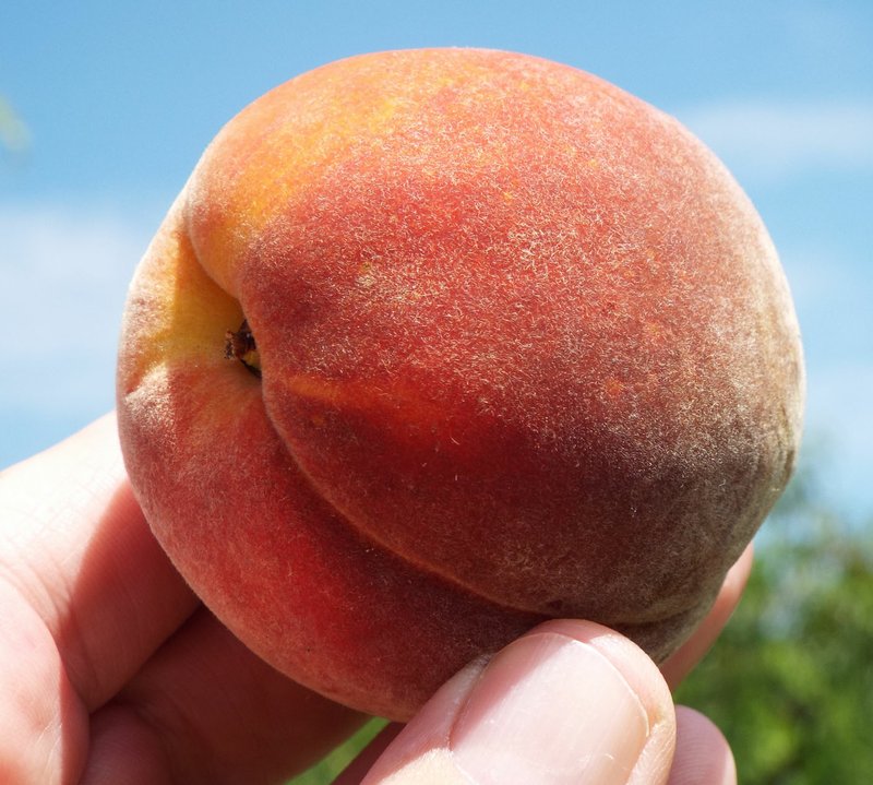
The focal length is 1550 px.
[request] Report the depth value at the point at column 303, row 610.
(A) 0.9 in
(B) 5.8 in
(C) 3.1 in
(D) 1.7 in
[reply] B
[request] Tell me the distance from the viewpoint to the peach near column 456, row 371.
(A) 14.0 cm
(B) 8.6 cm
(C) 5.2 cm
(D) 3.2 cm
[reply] A
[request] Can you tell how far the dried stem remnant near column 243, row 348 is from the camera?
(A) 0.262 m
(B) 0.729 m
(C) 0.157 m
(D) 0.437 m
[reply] C
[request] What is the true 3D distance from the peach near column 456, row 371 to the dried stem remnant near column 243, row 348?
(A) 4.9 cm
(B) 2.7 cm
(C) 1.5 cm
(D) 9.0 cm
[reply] B
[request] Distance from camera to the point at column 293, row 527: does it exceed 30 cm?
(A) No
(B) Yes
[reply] A
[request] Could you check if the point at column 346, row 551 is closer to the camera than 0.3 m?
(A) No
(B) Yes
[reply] B
